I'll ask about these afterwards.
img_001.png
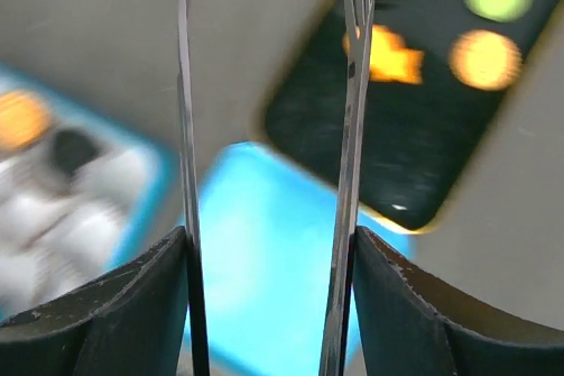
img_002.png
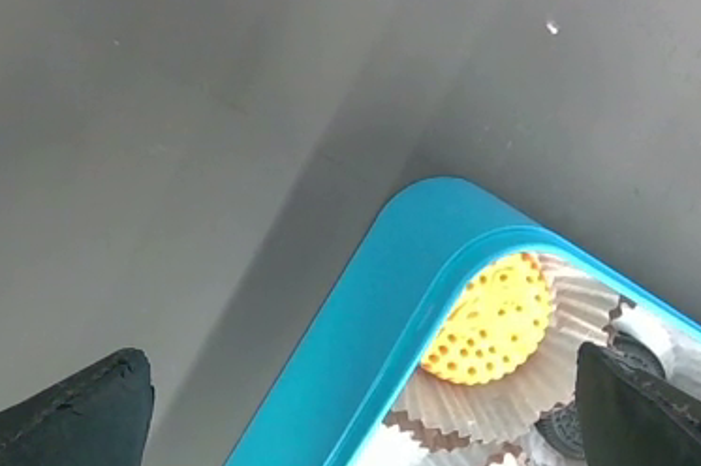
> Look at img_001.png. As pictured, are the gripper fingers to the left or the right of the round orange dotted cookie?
Right.
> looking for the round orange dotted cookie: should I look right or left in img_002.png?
Right.
